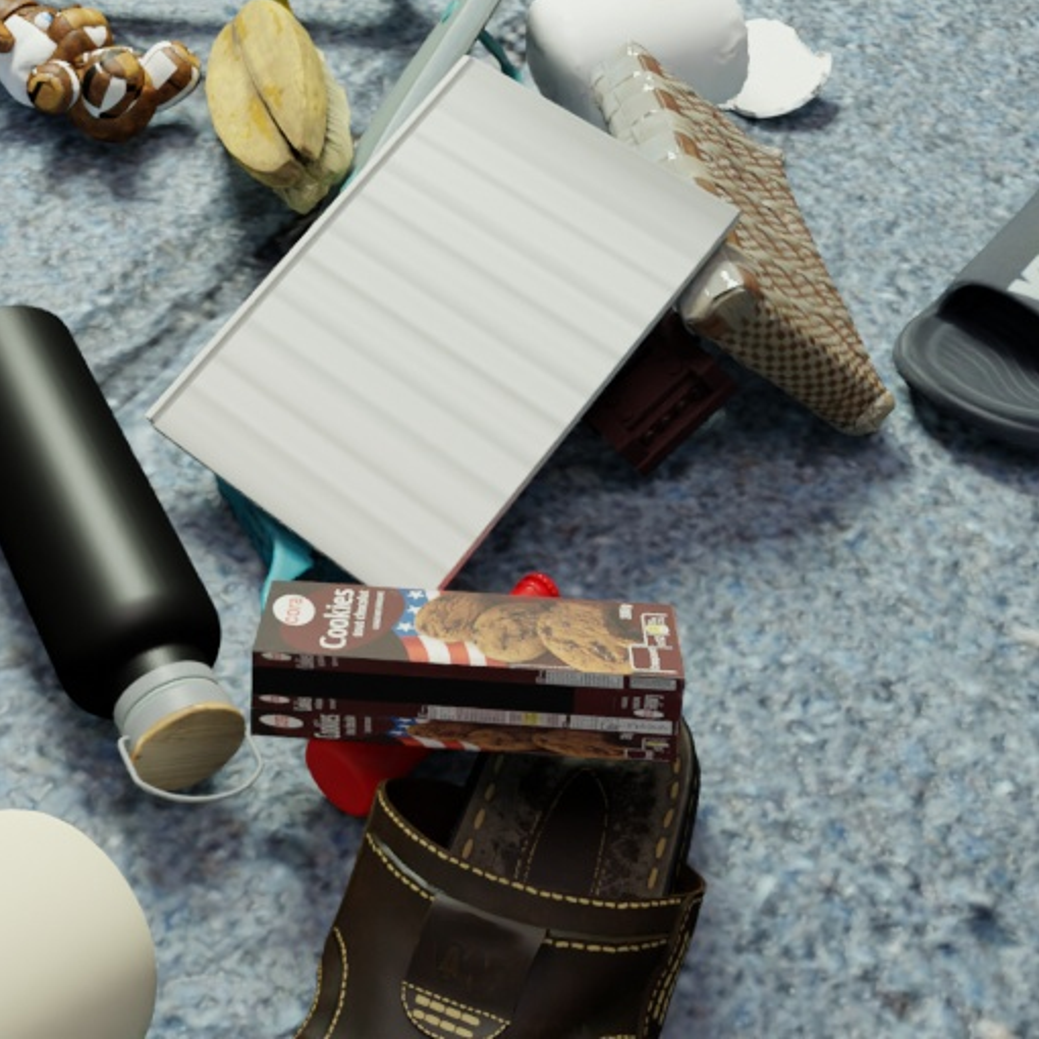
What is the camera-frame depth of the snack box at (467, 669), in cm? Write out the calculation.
Opposite edges: (250, 658), (683, 685)
True size across the line of sight ≈ 14.7 cm
Size in pixels = √((683 − 250)² + (685 − 658)²) = 434 px
Focal length ≈ 1870 px
Distance = focal length × true size / size in pixels = 1870 × 14.7 / 434 = 63.3 cm
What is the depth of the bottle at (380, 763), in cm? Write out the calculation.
Opposite edges: (324, 796), (546, 573)
True size across the line of sight ≈ 11.5 cm
Size in pixels = √((546 − 324)² + (796 − 573)²) = 315 px
Distance = focal length × true size / size in pixels = 1870 × 11.5 / 315 = 68.3 cm
